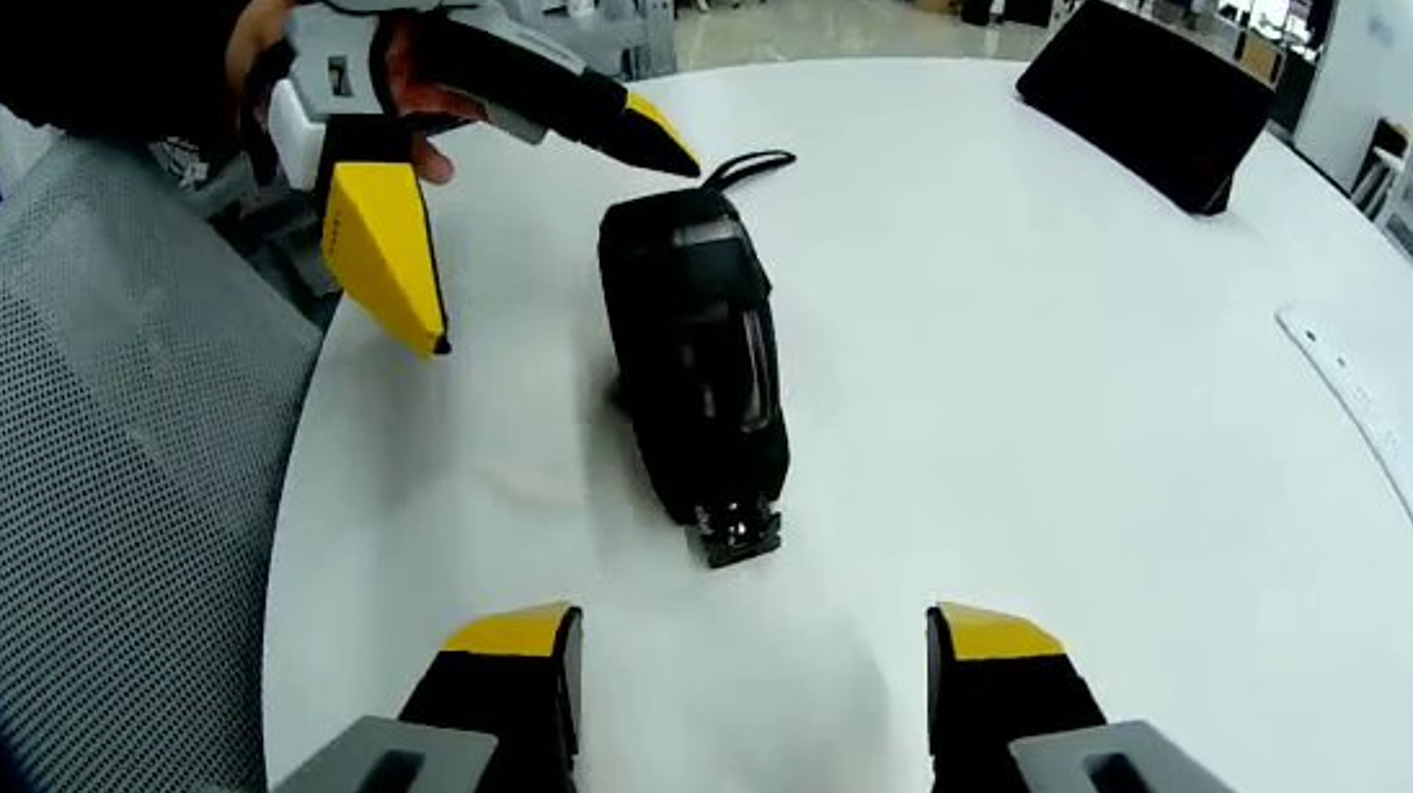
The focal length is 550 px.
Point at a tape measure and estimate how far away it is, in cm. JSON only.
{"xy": [696, 355], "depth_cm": 14.3}
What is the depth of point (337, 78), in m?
0.106
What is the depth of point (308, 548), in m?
0.167
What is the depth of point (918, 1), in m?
3.627
